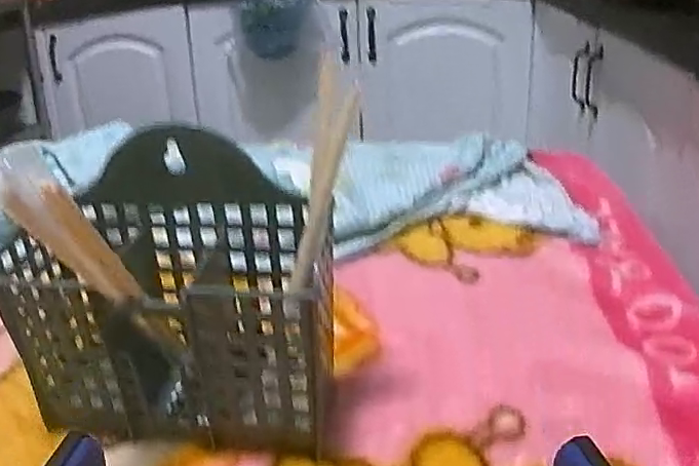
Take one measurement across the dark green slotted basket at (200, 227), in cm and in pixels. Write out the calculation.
True size ≈ 17.3 cm
Edges: (152, 437), (177, 125)
Size in the image = sqrt((177 - 152)^2 + (437 - 125)^2) = 313 px
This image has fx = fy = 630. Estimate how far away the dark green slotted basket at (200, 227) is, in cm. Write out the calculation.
Depth = focal length * true size / size in the image = 630 * 17.3 / 313 = 34.8 cm
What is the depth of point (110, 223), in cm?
35.2
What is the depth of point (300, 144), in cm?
153.7
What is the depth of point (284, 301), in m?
0.28
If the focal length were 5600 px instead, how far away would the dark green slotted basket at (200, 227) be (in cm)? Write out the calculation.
Depth = focal length * true size / size in the image = 5600 * 17.3 / 313 = 309.5 cm
